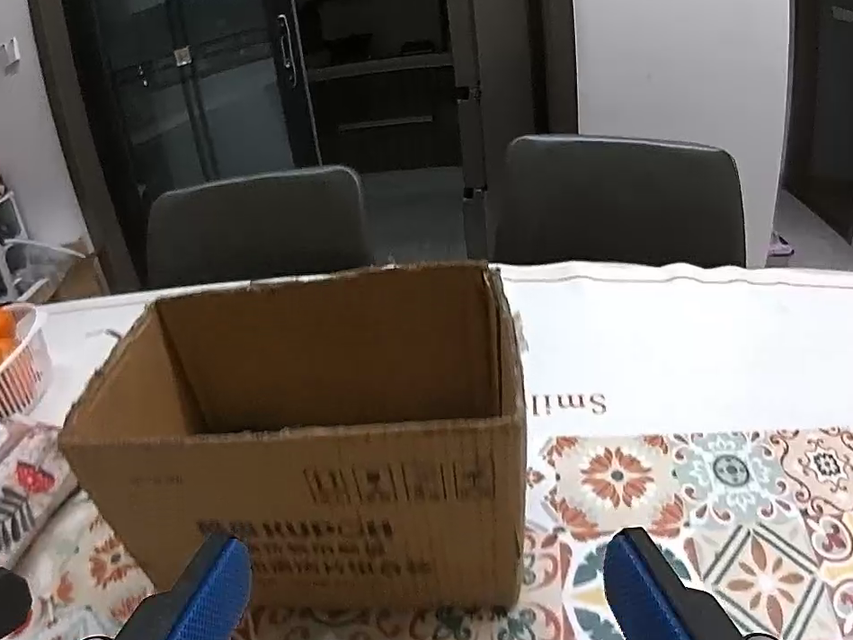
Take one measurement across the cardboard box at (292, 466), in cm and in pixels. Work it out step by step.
Actual size ≈ 19.9 cm
Edges: (289, 281), (295, 605)
Size in the image = √((295 − 289)² + (605 − 281)²) = 324 px
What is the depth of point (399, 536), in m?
0.26
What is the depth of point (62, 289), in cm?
153.1
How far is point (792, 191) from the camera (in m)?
2.85
